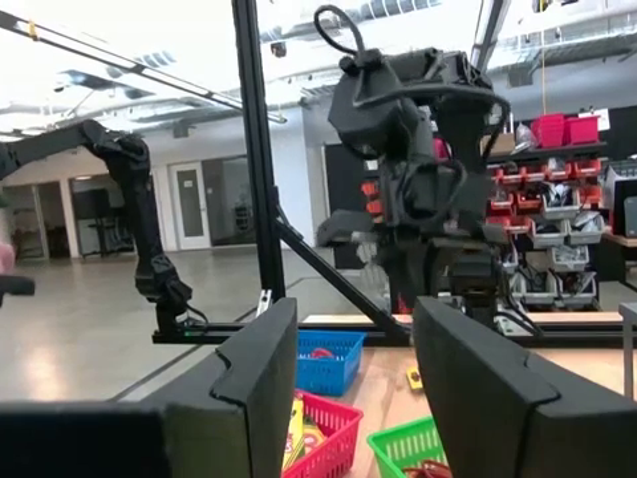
Between the point at (149, 360) and the point at (194, 174), the nearer to the camera turns out to be the point at (149, 360).
From the camera's viewpoint, the farther of the point at (33, 227) and the point at (445, 225) is the point at (33, 227).
Ranking the point at (215, 367) and the point at (264, 242) by depth, the farther comes out as the point at (264, 242).
From the point at (215, 367) to the point at (194, 174) it is 5.34 metres.
The point at (182, 134) has a depth from the camera of 5.15 metres.
The real-world distance between the point at (264, 242) and the point at (149, 360) is approximately 2.55 metres.
